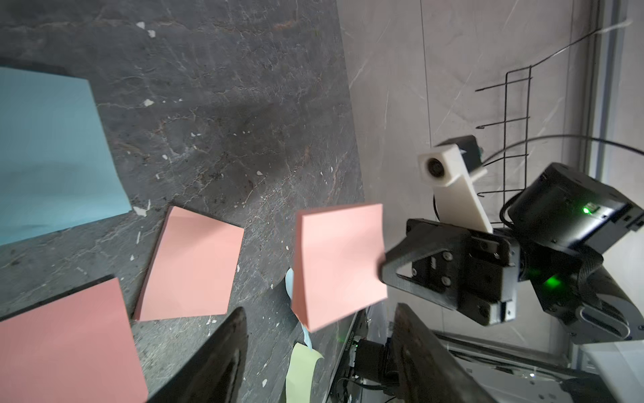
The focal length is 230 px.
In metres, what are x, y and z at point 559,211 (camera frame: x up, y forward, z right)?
(-0.016, 0.198, 0.210)

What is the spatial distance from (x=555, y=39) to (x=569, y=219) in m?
0.454

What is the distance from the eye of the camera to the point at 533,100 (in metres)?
0.477

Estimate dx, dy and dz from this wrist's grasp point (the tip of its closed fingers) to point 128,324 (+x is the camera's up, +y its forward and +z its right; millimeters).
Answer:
(-29, 49, -124)

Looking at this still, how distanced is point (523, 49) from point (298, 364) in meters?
0.684

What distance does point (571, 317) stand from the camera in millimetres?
215

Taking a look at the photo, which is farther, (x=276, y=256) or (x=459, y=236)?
(x=276, y=256)

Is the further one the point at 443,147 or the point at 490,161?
the point at 490,161

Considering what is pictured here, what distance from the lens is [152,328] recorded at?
162mm

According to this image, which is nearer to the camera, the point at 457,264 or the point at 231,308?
the point at 457,264

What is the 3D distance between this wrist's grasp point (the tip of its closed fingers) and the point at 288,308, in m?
0.233

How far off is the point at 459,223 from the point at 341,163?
1.035 ft

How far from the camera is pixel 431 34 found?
1.702 feet

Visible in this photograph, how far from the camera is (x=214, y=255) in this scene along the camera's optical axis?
204 millimetres

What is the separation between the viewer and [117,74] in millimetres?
152

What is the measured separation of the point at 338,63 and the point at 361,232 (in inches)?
18.04

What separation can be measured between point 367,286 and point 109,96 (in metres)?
0.219

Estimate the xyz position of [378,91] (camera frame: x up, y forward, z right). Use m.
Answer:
(0.252, 0.604, 0.153)

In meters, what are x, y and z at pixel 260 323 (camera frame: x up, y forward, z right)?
(-0.139, 0.256, -0.069)

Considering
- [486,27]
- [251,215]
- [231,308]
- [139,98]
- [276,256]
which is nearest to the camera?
[139,98]

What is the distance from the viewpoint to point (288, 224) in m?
0.314

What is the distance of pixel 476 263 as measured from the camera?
0.189 meters

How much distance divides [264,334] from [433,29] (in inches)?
25.56

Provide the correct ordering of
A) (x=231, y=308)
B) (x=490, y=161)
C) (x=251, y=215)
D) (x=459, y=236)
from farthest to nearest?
(x=490, y=161) → (x=251, y=215) → (x=231, y=308) → (x=459, y=236)

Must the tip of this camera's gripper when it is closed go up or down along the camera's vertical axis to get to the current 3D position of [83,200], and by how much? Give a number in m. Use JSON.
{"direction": "up", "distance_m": 0.046}

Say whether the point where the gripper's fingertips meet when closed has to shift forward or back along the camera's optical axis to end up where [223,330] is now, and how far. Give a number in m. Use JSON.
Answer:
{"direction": "back", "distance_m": 0.020}

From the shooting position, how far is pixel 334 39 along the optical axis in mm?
498
